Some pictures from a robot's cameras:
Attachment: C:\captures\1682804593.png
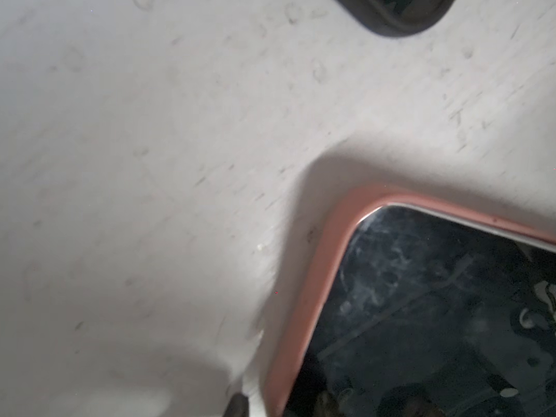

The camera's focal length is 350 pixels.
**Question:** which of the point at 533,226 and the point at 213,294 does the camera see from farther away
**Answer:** the point at 533,226

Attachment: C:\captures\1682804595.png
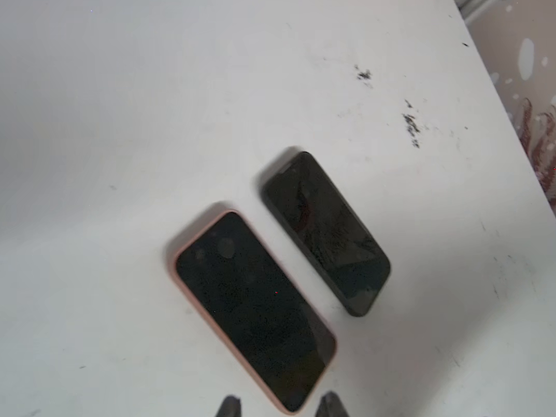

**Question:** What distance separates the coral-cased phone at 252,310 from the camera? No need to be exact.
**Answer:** approximately 27 cm

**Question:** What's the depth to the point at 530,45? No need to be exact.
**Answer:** approximately 63 cm

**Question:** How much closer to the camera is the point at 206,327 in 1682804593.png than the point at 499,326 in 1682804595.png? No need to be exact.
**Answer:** 34 cm

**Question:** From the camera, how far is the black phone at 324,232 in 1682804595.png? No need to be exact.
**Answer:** approximately 33 cm

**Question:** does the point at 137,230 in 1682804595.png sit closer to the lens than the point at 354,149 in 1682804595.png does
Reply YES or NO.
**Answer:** YES

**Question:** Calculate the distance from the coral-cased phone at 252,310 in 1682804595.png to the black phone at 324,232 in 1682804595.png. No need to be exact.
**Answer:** approximately 10 cm

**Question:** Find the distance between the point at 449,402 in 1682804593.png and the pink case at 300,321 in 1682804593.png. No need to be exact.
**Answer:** approximately 6 cm

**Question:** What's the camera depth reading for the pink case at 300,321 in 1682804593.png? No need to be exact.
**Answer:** approximately 9 cm

